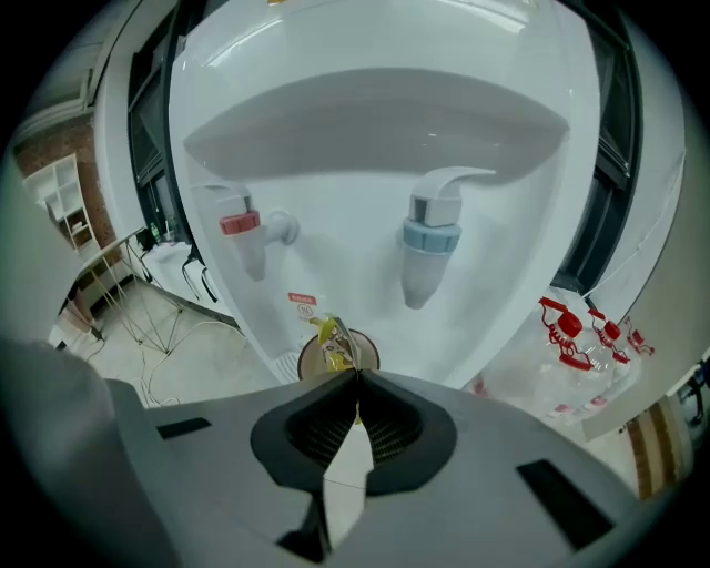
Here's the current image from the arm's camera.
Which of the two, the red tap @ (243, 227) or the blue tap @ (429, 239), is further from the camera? The red tap.
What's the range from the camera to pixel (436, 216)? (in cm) 6.2 cm.
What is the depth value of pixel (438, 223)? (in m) 0.063 m.
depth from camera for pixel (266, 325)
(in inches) 8.4 in.
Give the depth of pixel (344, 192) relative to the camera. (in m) 0.110 m.
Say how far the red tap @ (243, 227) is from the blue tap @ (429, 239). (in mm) 102 mm.
